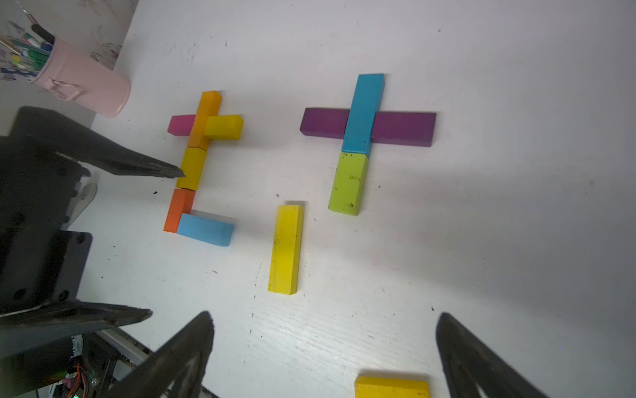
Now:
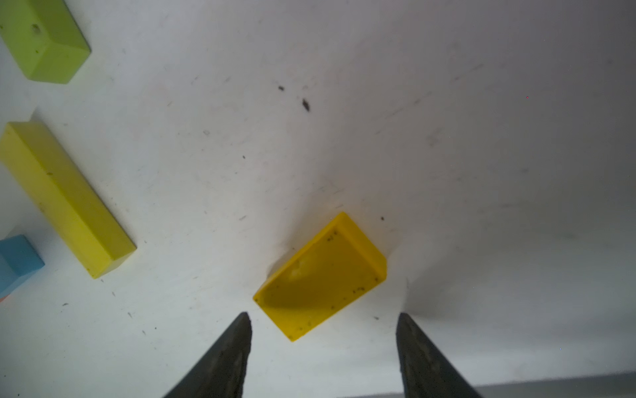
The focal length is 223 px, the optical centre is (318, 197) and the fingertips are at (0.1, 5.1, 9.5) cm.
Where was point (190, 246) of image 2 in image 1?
[328, 321]
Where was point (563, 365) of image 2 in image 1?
out of view
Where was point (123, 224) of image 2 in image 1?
[299, 277]
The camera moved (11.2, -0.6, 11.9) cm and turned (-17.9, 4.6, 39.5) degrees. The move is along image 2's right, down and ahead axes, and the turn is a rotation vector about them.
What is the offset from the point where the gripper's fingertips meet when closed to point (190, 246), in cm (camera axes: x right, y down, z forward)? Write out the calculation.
Same point in image 1: (328, 321)
Lens distortion: small
Corrected for the turn = (328, 321) rotated by (17.9, -4.6, -39.5) degrees = (358, 221)
Shift in x = 358 - 190 = 168 px
Pixels from centre = 358 - 318 = 40 px
Depth = (focal length * move right - pixels from centre * move ahead) / shift = (223 * 11.2 - 40 * 11.9) / 168 = (2497.6 - 476) / 168 = 2021.6 / 168 = 12.0 cm
Right of the camera = (x - centre x) * depth / focal length = (190 - 318) * 12.0 / 223 = -6.9 cm
Down from the camera = (y - centre y) * depth / focal length = (246 - 197) * 12.0 / 223 = 2.6 cm
From the fingertips = (right, down, depth) - fingertips = (-6.9, 2.6, 12.0) - (0.1, 5.1, 9.5) = (-7.0, -2.5, 2.5) cm
Between the fingers? no
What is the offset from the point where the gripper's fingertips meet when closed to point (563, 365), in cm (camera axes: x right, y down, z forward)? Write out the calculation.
Same point in image 1: out of view, so can't triangulate
Depth by eye ≈ 9.2 cm
Right of the camera ≈ 10.1 cm
Down from the camera ≈ 6.5 cm
From the fingertips = (right, down, depth) - fingertips = (10.1, 6.5, 9.2) - (0.1, 5.1, 9.5) = (10.0, 1.4, -0.3) cm
Between the fingers? no
